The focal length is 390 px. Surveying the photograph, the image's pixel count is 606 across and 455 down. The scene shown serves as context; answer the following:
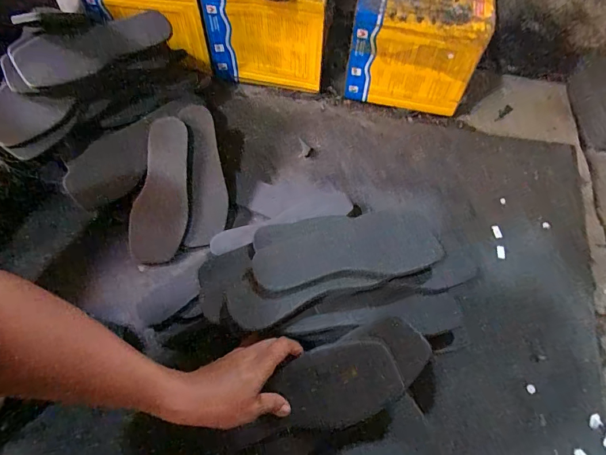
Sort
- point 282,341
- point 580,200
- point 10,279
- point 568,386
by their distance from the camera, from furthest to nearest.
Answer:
point 580,200 → point 568,386 → point 282,341 → point 10,279

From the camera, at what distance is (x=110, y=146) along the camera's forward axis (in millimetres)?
664

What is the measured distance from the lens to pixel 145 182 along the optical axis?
26.86 inches

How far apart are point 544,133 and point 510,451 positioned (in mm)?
658

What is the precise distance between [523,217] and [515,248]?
2.87 inches

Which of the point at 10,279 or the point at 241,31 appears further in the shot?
the point at 241,31

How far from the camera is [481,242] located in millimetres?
718

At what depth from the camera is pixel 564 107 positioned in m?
0.883

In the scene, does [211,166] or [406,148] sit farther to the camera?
[406,148]

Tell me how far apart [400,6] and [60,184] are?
2.260 ft

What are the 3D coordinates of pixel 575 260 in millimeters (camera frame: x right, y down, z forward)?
(496, 59, 707)

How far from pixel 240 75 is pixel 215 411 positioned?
2.468 feet

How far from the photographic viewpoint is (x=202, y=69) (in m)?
0.899

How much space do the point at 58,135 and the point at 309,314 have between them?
0.490 metres

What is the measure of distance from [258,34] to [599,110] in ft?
2.555

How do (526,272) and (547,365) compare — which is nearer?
(547,365)

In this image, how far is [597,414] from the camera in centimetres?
56.7

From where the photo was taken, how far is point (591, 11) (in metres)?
0.848

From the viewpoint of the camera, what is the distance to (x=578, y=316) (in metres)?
0.648

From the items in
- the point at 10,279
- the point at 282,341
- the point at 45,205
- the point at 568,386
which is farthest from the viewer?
the point at 45,205

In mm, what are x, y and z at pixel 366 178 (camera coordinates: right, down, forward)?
(129, -98, 782)

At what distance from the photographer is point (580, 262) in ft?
2.305

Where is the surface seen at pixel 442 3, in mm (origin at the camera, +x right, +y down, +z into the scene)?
(268, -429, 746)
